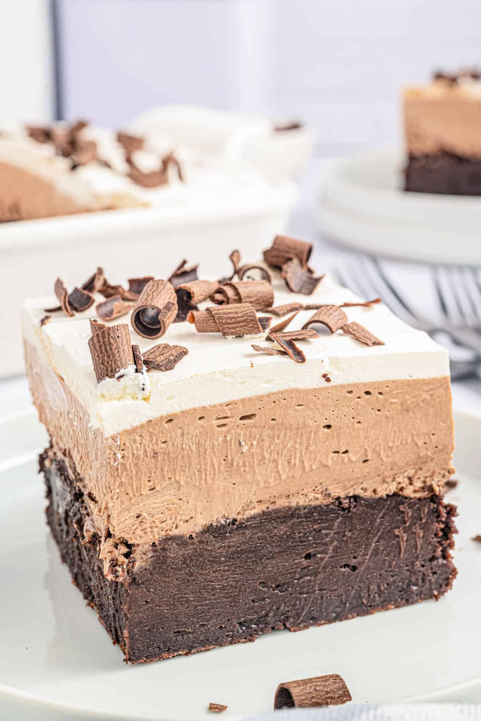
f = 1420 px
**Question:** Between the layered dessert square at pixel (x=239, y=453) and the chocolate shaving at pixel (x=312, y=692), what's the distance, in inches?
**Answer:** 1.8

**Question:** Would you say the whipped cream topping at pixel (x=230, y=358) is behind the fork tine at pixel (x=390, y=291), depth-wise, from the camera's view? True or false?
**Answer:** False

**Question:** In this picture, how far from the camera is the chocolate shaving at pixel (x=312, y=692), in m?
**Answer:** 0.252

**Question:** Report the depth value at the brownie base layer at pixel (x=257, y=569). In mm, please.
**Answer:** 280

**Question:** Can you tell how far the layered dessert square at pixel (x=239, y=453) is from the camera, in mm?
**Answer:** 268

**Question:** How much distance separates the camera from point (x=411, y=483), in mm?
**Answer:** 283

